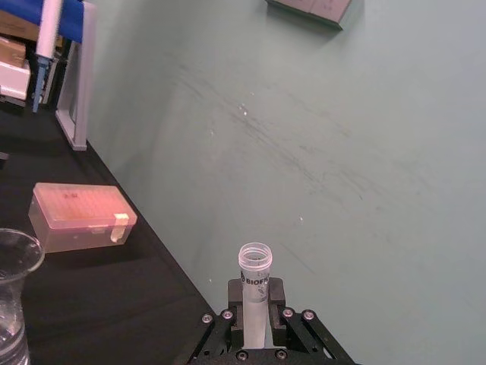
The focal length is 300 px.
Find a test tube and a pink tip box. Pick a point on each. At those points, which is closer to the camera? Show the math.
Test tube: pixel (256, 277), depth ≈ 14.6 cm
Pink tip box: pixel (80, 217), depth ≈ 38.4 cm
Compare the depths: 14.6 < 38.4
Closer: test tube
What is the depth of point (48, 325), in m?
0.308
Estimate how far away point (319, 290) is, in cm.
71.2
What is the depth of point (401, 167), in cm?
60.5
